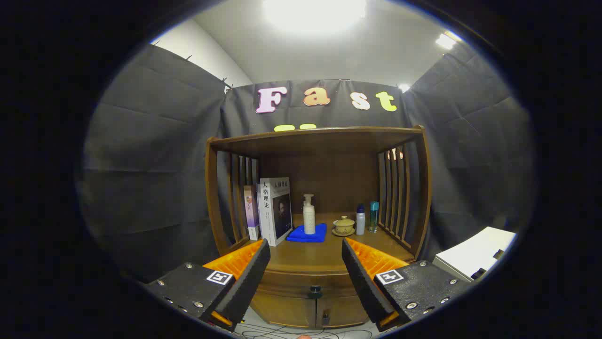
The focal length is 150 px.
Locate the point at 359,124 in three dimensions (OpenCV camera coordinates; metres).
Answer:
(0.483, -0.528, 1.247)

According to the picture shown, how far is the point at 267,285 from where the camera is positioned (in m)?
0.312

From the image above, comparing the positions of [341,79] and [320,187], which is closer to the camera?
[320,187]

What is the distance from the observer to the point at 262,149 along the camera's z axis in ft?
1.507

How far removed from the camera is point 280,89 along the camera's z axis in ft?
4.282

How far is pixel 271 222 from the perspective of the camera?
46.0 cm

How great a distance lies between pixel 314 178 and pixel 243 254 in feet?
1.866

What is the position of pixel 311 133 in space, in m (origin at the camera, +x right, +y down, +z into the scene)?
(0.013, -0.105, 0.318)

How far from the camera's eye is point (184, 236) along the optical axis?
0.647 metres

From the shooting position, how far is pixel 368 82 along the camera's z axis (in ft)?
4.330

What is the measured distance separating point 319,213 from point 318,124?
0.921 meters

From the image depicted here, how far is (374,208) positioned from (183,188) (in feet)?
3.433

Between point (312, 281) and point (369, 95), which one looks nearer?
point (312, 281)

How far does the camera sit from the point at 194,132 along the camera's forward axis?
86.8cm

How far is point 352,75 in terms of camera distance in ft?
6.831

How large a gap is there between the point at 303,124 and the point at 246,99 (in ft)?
2.108

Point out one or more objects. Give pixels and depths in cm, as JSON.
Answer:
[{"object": "worktop", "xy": [310, 256], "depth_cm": 40.0}]
